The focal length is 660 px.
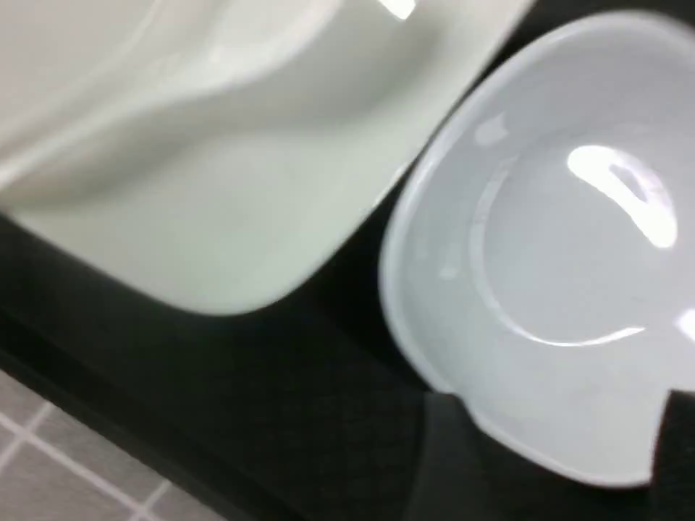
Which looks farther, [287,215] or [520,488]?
[520,488]

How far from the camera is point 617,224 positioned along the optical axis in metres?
0.220

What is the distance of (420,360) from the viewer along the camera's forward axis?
0.202 metres

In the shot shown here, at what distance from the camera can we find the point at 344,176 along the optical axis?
19.5cm

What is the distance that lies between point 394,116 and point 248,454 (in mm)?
123

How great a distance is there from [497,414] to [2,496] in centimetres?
16.8

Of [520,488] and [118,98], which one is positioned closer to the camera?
[118,98]

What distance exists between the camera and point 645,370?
0.220m

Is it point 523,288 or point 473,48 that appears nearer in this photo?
point 473,48

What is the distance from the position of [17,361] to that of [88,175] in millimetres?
66

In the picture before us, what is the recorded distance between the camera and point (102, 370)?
21.2 centimetres

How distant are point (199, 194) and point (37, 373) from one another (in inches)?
3.15

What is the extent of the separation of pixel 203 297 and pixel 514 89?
0.348 feet

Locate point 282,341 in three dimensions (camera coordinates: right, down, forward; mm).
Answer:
(-22, 27, 218)

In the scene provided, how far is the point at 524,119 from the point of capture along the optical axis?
19.5 centimetres

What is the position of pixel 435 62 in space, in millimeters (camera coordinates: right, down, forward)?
(25, -57, 193)

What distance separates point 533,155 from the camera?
0.679 ft

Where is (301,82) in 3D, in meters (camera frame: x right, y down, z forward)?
(-0.014, -0.055, 0.202)

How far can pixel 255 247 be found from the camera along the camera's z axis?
7.64 inches

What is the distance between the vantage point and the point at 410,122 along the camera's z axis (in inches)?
7.56
